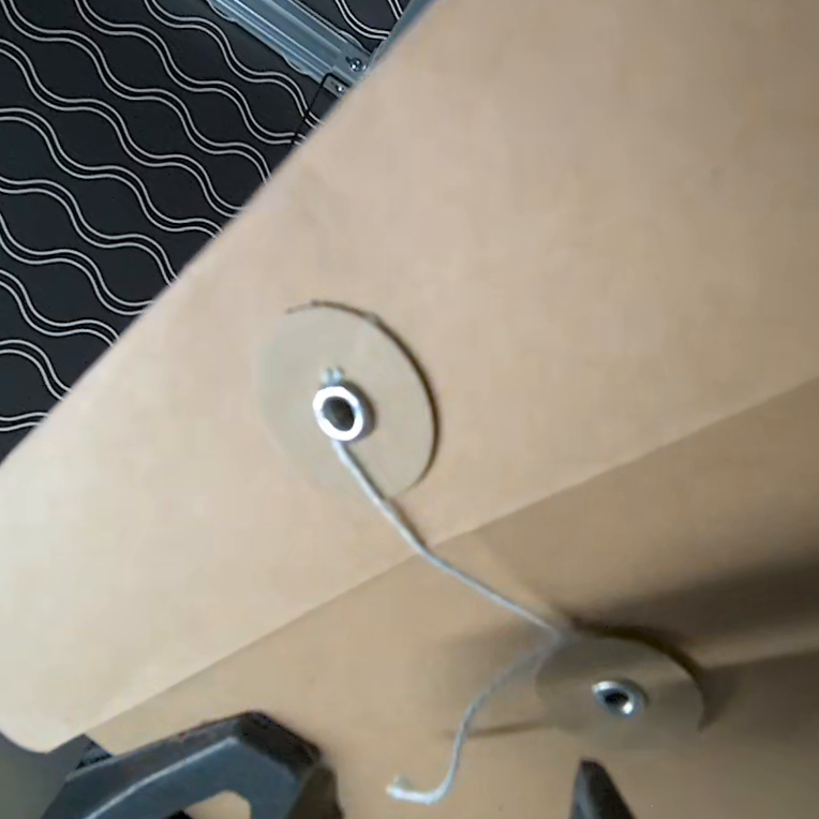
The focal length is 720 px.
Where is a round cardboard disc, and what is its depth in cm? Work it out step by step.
Location: (614, 689)
Edge pixels: (537, 692), (700, 692)
Apparent size = 700 - 537 = 163 px
Actual size ~ 2.2 cm
Depth = focal length * actual size / apparent size = 720 * 2.2 / 163 = 9.7 cm
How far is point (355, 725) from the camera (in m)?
0.12
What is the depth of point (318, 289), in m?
0.08
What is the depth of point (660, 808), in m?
0.11
